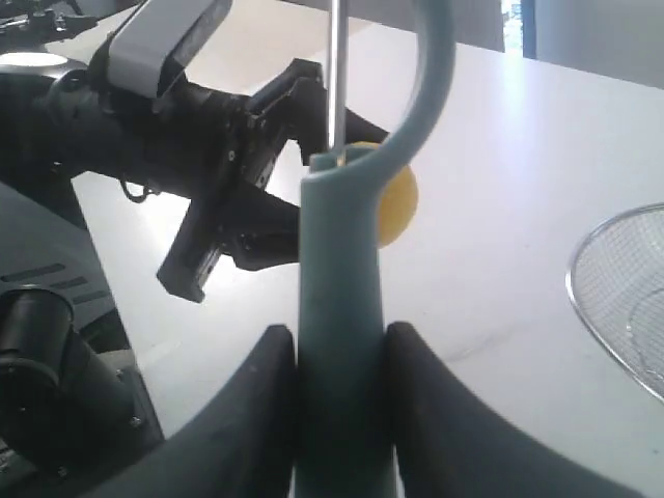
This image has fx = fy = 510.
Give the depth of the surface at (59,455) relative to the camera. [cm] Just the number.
45.4
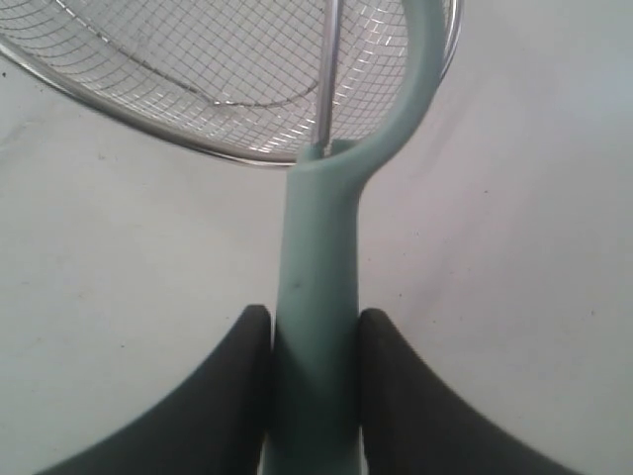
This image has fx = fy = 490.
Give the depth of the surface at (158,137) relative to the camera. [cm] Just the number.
20.1
